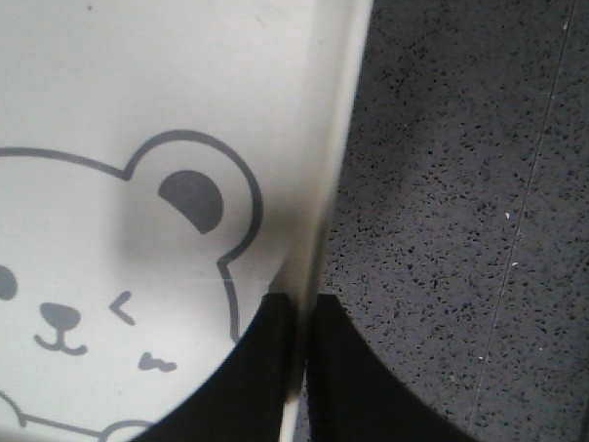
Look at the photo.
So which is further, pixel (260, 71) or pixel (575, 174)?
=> pixel (575, 174)
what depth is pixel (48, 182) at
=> 13.3cm
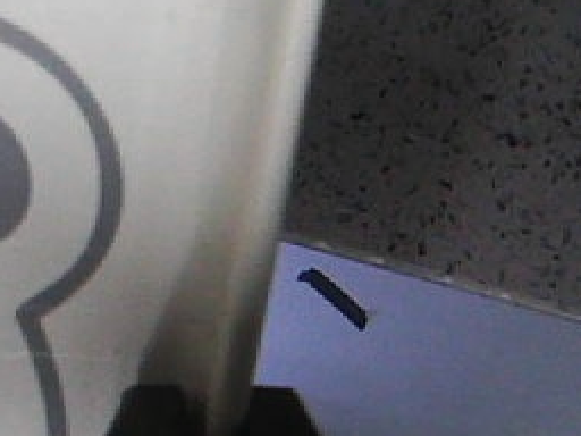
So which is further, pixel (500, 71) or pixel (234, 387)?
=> pixel (500, 71)
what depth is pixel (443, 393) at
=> 97.3cm
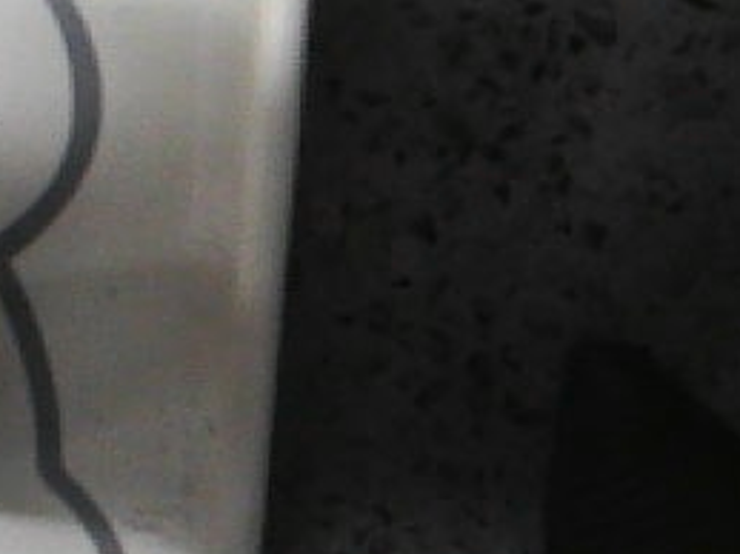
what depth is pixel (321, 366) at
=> 13.0cm
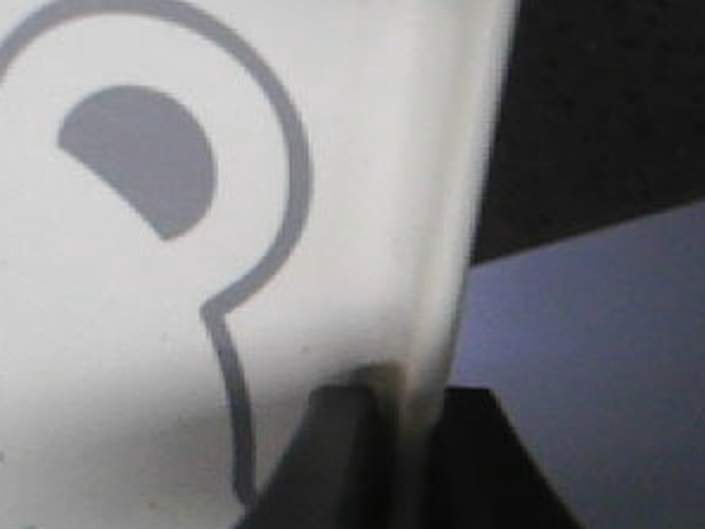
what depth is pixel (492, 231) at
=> 26.3cm
